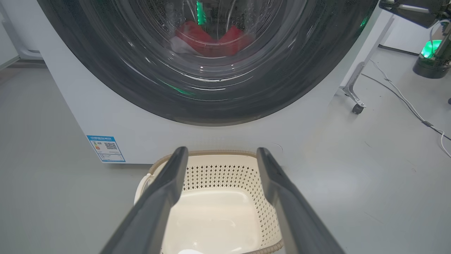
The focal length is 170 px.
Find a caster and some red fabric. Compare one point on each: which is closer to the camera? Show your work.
Caster: at (357, 108), depth ≈ 90.9 cm
Red fabric: at (212, 48), depth ≈ 36.5 cm
Compare the depths: 36.5 < 90.9
Closer to the camera: red fabric
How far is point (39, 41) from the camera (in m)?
0.256
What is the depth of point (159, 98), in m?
0.309
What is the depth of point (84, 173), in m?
0.446
